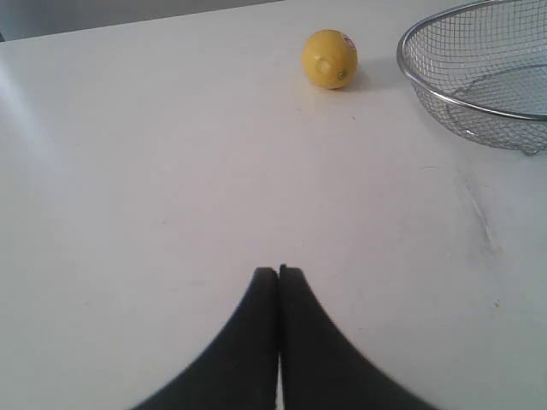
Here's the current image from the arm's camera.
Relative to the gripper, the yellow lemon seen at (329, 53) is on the right.
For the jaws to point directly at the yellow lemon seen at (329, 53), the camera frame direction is up.
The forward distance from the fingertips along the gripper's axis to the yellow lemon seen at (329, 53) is 0.33 m.
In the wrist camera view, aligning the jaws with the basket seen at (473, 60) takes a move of 0.19 m right and 0.04 m up.
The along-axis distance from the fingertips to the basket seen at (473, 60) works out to 0.33 m.
